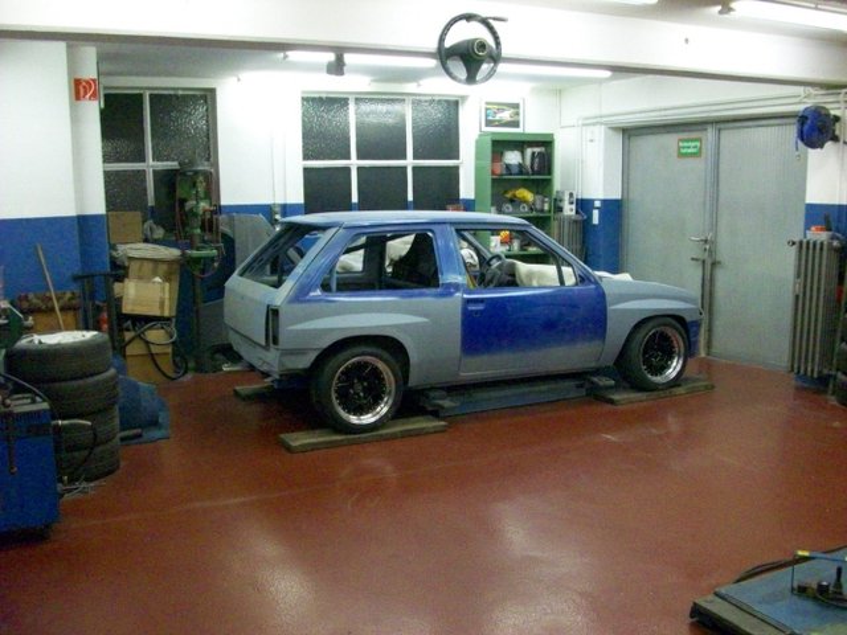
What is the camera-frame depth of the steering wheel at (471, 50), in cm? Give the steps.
Edge pixels: (468, 12), (468, 85)
Real span across the view ≈ 38.9 cm
Span in the image = 85 - 12 = 73 px
Focal length ≈ 830 px
Distance = focal length · real span / span in the image = 830 · 38.9 / 73 = 442.3 cm
